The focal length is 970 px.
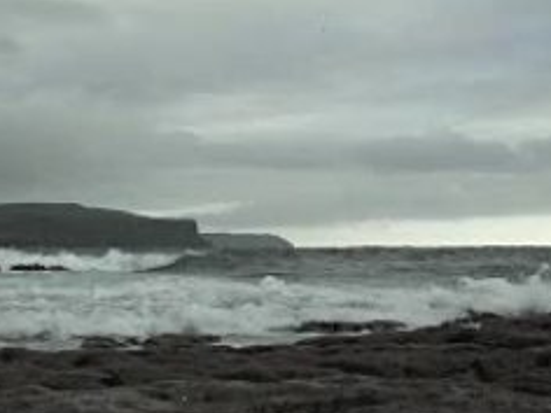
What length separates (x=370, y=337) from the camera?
14.5 m

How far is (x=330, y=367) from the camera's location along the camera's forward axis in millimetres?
9994

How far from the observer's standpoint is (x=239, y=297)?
74.4 ft

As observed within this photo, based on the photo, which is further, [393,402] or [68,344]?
[68,344]

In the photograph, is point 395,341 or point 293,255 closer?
point 395,341

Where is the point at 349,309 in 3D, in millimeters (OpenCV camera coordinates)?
(1498, 2193, 21212)

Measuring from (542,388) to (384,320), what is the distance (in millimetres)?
10985

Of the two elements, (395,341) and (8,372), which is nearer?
(8,372)

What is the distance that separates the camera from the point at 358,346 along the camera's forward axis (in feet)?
41.4

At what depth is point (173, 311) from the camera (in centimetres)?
1847

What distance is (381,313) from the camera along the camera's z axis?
828 inches

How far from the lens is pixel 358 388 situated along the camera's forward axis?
7.72 m

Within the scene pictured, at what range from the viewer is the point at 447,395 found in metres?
7.28

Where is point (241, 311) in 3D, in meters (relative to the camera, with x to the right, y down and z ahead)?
(-0.69, 2.05, 19.02)

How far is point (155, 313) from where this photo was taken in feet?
59.4

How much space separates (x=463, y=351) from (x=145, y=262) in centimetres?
5632

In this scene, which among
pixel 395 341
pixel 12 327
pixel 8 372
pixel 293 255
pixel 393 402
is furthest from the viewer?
pixel 293 255

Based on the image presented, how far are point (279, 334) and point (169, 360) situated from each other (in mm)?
6448

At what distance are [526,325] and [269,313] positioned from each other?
5250 millimetres

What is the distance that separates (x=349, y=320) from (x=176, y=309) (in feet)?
11.0

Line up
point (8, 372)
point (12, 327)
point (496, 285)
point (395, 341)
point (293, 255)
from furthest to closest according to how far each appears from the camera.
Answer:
point (293, 255) > point (496, 285) > point (12, 327) > point (395, 341) > point (8, 372)

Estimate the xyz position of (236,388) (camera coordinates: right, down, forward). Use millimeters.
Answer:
(-318, 1436, 7696)

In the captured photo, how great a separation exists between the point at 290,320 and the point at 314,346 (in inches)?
242
